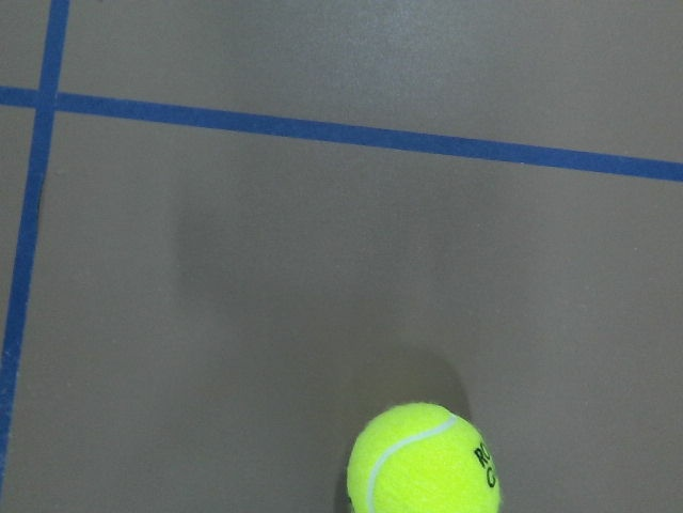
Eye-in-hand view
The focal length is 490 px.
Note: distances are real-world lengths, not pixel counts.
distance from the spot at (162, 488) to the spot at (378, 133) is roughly 0.223 metres
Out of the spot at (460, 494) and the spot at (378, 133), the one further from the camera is the spot at (378, 133).
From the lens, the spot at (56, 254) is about 0.262 metres away.
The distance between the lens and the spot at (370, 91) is 0.266 metres.
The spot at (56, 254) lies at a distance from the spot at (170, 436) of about 0.114 metres.
